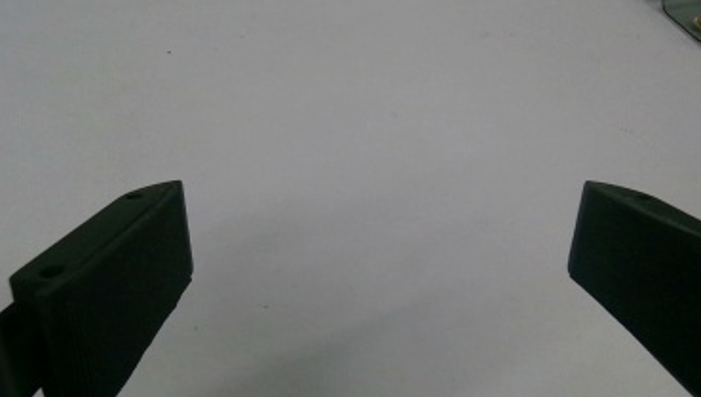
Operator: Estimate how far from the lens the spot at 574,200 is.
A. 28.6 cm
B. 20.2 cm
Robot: B
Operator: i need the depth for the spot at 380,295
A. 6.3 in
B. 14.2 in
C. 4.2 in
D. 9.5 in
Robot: A
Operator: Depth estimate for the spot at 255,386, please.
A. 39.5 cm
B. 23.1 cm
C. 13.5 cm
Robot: C
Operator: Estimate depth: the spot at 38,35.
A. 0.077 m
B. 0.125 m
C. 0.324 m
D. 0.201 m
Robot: D
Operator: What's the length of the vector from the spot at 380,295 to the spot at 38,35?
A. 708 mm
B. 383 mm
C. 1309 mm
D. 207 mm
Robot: D
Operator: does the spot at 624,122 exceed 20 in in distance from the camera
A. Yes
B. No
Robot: B
